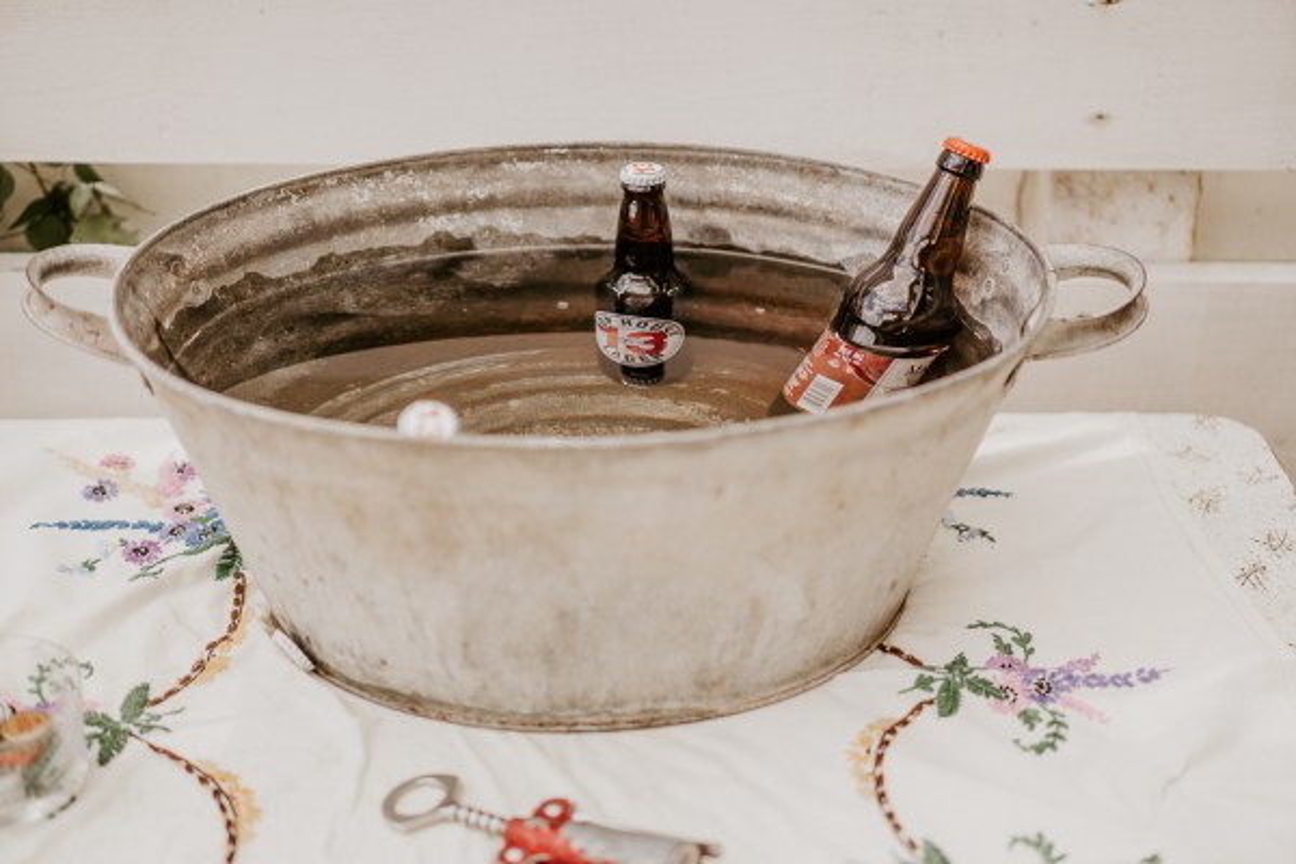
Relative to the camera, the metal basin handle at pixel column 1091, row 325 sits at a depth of 1.14 meters.
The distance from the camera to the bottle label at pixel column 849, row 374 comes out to 1.22 meters.
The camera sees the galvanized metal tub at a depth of 1.00 meters.
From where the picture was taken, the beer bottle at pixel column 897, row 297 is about 1.24 meters away.
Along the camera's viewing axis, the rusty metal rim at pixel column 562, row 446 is 0.96 meters out.
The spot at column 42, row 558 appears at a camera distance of 1.27 meters.
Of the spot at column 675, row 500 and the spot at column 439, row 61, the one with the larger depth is the spot at column 439, row 61.
